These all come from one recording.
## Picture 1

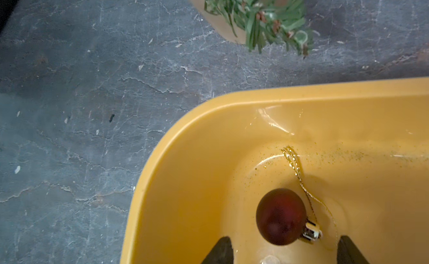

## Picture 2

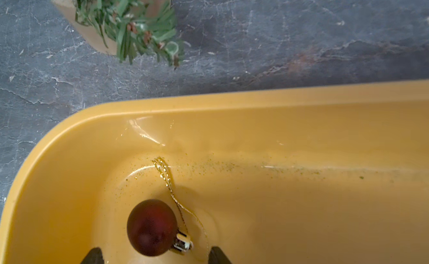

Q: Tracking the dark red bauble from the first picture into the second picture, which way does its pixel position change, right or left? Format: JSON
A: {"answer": "left"}
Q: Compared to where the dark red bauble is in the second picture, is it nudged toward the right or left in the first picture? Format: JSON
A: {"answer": "right"}
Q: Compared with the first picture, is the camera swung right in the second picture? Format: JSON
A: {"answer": "yes"}
